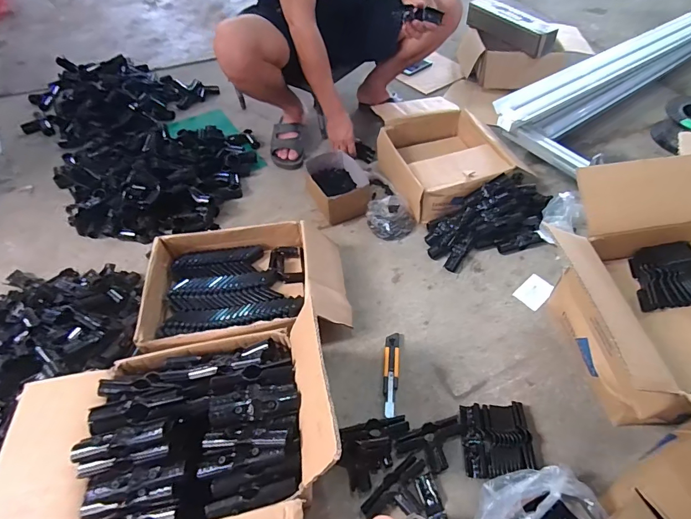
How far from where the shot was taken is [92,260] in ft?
3.600

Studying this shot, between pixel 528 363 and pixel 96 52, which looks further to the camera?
pixel 96 52

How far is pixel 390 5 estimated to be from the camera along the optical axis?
1260mm

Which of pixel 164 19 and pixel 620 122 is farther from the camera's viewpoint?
pixel 164 19

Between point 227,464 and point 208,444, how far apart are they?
1.73 inches

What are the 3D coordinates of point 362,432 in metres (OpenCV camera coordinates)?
(0.036, 0.328, 0.766)

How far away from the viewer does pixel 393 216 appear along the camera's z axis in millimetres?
1102

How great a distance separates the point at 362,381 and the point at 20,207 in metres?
1.114

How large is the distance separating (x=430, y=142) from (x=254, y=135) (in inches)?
23.11

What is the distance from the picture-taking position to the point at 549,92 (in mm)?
1151

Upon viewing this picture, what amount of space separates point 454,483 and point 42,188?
1382 millimetres

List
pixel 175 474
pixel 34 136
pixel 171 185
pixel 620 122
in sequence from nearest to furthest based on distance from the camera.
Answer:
1. pixel 175 474
2. pixel 171 185
3. pixel 620 122
4. pixel 34 136

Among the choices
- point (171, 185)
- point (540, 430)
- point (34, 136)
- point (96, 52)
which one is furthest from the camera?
point (96, 52)

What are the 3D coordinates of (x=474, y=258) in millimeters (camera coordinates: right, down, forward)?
(345, -2, 1038)

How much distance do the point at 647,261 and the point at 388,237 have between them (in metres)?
0.598

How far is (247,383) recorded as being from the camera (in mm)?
688

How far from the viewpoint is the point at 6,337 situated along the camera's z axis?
903mm

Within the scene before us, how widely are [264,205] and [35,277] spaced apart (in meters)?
0.570

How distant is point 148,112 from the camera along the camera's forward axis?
142.8 cm

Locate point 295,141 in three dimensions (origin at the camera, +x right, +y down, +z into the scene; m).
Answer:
(-0.156, -0.385, 1.335)

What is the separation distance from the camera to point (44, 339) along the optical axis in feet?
2.847

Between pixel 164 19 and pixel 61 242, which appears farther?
pixel 164 19

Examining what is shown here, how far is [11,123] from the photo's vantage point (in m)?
1.411
